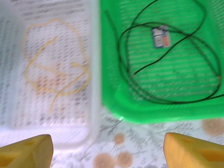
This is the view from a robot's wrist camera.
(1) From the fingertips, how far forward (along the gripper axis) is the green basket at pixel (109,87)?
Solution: 0.162 m
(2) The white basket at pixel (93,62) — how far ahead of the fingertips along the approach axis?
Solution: 0.181 m
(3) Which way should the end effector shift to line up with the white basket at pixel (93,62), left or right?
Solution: left
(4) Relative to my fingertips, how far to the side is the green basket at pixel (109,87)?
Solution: 0.005 m to the right
